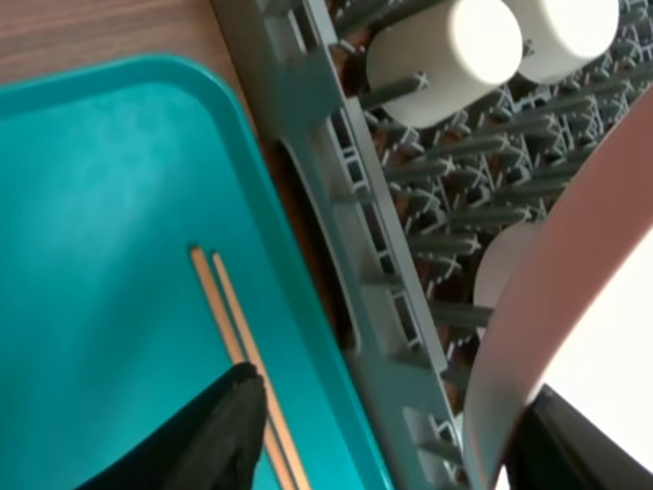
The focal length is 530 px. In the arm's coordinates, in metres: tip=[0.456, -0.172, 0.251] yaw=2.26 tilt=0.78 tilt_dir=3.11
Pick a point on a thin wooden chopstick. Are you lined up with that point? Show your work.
Thin wooden chopstick: pixel (205, 274)
Where the gripper would land if it went straight down: (141, 294)
Offset right in the image: about 0.035 m
Offset up in the image: about 0.011 m
Image right, in the arm's axes = (cos(yaw), sin(yaw)) = (cos(2.26), sin(2.26)) = (-0.636, 0.772)
Image up, in the arm's axes = (-sin(yaw), cos(yaw)) = (-0.772, -0.636)
Move = offset right * image right + offset up * image up = 0.035 * (-0.636, 0.772) + 0.011 * (-0.772, -0.636) = (-0.031, 0.020) m
Goal = tip + move = (0.456, -0.172) + (-0.031, 0.020) = (0.425, -0.152) m
Distance to move = sqrt((-0.031)^2 + 0.020^2) = 0.037 m
Lined up (within 0.02 m)? 0.037 >= 0.02, so no
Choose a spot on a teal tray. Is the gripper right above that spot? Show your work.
Teal tray: pixel (48, 184)
Where the gripper would land if it went straight down: (141, 294)
Offset right in the image: about -0.049 m
Offset up in the image: about 0.060 m
Image right, in the arm's axes = (cos(yaw), sin(yaw)) = (cos(2.26), sin(2.26)) = (-0.636, 0.772)
Image up, in the arm's axes = (-sin(yaw), cos(yaw)) = (-0.772, -0.636)
Move = offset right * image right + offset up * image up = -0.049 * (-0.636, 0.772) + 0.060 * (-0.772, -0.636) = (-0.015, -0.076) m
Goal = tip + move = (0.456, -0.172) + (-0.015, -0.076) = (0.441, -0.248) m
Distance to move = sqrt((-0.015)^2 + (-0.076)^2) = 0.077 m
Lined up (within 0.02 m)? 0.077 >= 0.02, so no
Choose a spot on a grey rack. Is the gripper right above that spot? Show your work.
Grey rack: pixel (542, 125)
Where the gripper would land if it went straight down: (141, 294)
Offset right in the image: about 0.245 m
Offset up in the image: about 0.117 m
Image right, in the arm's axes = (cos(yaw), sin(yaw)) = (cos(2.26), sin(2.26)) = (-0.636, 0.772)
Image up, in the arm's axes = (-sin(yaw), cos(yaw)) = (-0.772, -0.636)
Move = offset right * image right + offset up * image up = 0.245 * (-0.636, 0.772) + 0.117 * (-0.772, -0.636) = (-0.246, 0.115) m
Goal = tip + move = (0.456, -0.172) + (-0.246, 0.115) = (0.210, -0.057) m
Distance to move = sqrt((-0.246)^2 + 0.115^2) = 0.272 m
Lined up (within 0.02 m)? 0.272 >= 0.02, so no
